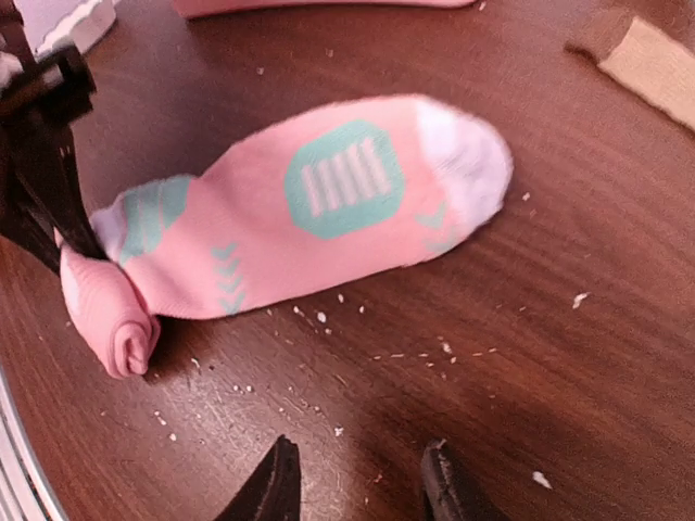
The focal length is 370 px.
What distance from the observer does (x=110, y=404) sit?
14.8 centimetres

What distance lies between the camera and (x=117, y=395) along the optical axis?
0.15m

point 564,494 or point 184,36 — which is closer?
point 564,494

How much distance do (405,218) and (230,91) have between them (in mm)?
156

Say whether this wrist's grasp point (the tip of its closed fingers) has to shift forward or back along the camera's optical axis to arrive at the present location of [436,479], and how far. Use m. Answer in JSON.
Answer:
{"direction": "back", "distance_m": 0.019}

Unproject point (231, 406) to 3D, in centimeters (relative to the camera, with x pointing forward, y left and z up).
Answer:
(13.6, 4.9, -6.0)

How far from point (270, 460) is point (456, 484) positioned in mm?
43

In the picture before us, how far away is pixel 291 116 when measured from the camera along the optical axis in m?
0.19

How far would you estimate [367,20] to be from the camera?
22.0 cm

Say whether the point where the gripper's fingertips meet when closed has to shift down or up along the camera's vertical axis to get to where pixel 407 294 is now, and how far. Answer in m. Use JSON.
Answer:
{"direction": "up", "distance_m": 0.041}

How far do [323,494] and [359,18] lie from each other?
27.6cm

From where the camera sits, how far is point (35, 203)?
0.13 metres

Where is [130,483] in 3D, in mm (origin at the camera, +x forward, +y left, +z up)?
(130, 105, -107)

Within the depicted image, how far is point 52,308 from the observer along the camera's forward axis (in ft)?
0.60

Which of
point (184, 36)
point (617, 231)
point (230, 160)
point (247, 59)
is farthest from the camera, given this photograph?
point (184, 36)

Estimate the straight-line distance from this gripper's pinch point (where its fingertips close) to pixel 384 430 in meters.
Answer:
0.03

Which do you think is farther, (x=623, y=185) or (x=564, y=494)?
(x=623, y=185)

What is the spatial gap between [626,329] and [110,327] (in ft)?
0.69

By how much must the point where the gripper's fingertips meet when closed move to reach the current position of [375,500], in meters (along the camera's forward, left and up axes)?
(0.019, -0.006, -0.032)

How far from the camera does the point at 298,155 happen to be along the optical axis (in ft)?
0.53

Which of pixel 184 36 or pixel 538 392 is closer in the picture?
pixel 538 392

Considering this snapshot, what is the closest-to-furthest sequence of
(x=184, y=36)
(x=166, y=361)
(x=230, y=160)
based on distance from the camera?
(x=166, y=361) < (x=230, y=160) < (x=184, y=36)

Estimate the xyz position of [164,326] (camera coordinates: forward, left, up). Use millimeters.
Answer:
(158, 90, -32)

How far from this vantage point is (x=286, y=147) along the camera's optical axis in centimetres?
16.3

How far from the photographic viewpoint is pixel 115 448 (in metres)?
0.14

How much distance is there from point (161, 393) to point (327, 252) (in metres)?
0.10

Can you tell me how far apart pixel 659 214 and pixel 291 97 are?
0.20 metres
